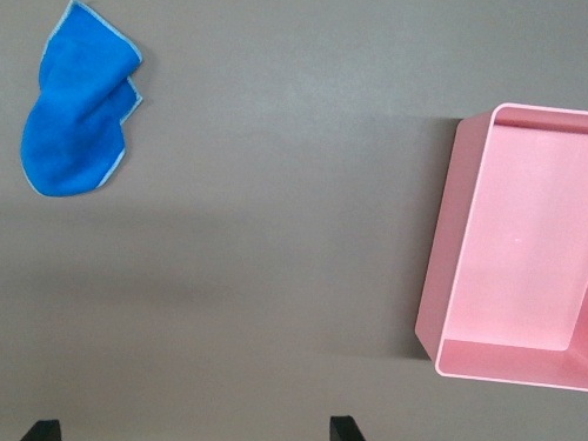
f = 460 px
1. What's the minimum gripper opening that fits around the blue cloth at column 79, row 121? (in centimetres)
11 centimetres
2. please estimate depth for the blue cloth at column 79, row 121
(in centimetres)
55 centimetres
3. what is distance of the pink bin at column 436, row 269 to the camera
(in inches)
23 inches
